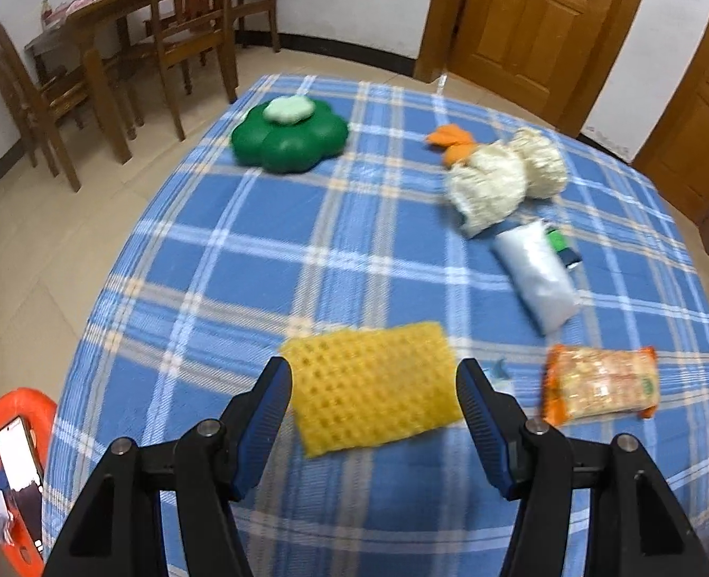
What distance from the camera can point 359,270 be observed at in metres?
0.191

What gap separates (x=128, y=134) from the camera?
113.9 centimetres

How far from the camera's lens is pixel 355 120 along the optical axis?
27.9cm

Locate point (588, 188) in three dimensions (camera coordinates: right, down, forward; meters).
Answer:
(0.245, -0.105, 0.266)

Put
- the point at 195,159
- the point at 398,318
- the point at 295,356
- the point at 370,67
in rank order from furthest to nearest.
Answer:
the point at 370,67 → the point at 195,159 → the point at 398,318 → the point at 295,356

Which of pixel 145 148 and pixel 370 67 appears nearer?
pixel 145 148

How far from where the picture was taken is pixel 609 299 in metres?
0.193

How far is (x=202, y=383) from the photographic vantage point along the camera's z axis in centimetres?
14.9

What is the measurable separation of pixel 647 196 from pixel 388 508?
0.465 metres

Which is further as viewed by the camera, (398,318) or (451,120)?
(451,120)

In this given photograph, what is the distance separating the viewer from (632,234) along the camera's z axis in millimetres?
237

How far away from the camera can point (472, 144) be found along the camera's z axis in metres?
0.254

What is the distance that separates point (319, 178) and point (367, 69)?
5.994 feet

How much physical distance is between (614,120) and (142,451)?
1.951 metres

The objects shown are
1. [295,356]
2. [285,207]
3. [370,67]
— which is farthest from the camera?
[370,67]

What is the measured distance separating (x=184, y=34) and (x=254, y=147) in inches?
51.87

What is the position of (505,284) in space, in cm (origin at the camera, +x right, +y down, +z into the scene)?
(9.6, -0.2, 19.2)

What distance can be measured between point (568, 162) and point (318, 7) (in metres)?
2.008

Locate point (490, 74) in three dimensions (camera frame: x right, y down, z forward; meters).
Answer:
(0.804, -1.297, 1.534)

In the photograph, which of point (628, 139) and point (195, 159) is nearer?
point (195, 159)

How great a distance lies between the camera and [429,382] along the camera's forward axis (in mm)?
143

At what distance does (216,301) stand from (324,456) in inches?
4.01

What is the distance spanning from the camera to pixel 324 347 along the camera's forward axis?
0.502 ft
